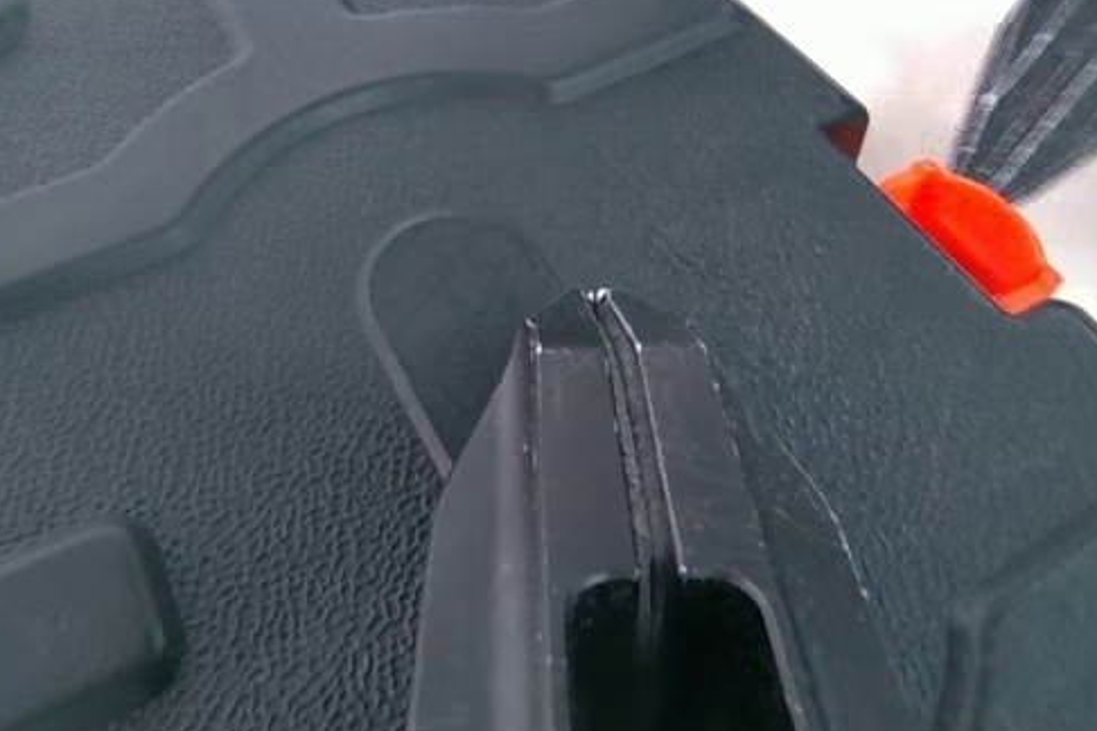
Taking its longest dimension, the latch located at x=969, y=235 measures about 2.7 centimetres.
Side to side, the width of the latch located at x=969, y=235 is about 1.2 centimetres.
